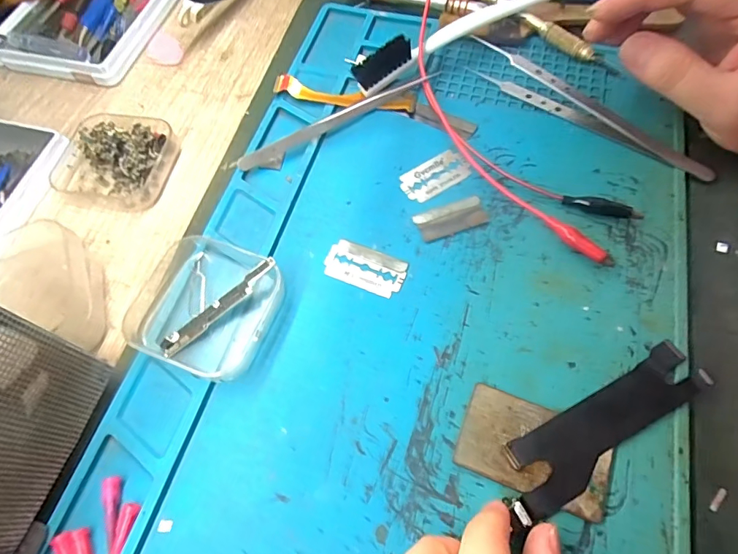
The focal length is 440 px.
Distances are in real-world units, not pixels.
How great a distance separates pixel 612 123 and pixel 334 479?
0.243m

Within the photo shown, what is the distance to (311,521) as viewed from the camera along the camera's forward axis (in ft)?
0.601

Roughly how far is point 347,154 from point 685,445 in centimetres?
22.2

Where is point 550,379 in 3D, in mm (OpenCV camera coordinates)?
(83, 47, 203)

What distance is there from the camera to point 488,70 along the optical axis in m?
0.294

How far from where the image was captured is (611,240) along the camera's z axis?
23.3 cm

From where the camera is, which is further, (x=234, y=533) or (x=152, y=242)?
(x=152, y=242)

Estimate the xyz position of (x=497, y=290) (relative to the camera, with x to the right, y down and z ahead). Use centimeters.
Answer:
(6.5, 0.7, 22.5)

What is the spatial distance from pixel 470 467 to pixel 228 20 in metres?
0.349

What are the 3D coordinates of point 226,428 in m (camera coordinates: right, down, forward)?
(-0.065, 0.069, 0.201)

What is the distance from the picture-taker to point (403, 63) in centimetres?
27.8

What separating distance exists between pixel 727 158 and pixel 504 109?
0.125m

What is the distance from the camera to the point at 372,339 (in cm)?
21.7

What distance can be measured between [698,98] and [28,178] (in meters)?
0.371

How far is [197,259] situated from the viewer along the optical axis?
23.2 cm

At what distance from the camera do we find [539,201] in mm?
246

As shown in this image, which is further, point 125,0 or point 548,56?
point 125,0

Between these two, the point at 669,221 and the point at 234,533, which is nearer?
the point at 234,533

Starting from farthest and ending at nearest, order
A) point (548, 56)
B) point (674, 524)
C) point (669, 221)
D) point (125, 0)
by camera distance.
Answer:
point (125, 0) → point (548, 56) → point (669, 221) → point (674, 524)

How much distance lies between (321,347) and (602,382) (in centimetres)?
13.1

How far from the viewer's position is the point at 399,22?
0.315 meters

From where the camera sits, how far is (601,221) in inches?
9.34

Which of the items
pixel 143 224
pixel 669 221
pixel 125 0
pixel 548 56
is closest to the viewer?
pixel 669 221
